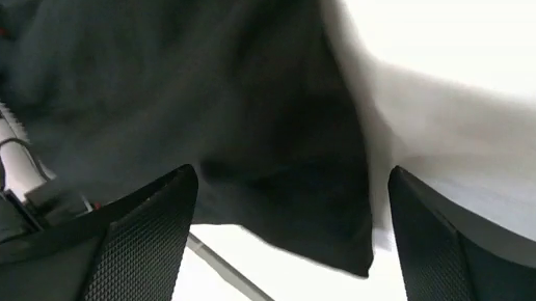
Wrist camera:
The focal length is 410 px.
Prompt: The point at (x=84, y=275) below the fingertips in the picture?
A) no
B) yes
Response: B

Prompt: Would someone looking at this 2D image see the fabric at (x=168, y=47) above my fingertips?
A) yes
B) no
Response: A

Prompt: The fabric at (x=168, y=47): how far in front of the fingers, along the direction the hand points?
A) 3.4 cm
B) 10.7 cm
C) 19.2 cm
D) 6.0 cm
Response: D

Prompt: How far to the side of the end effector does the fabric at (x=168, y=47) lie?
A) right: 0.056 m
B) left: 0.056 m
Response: B

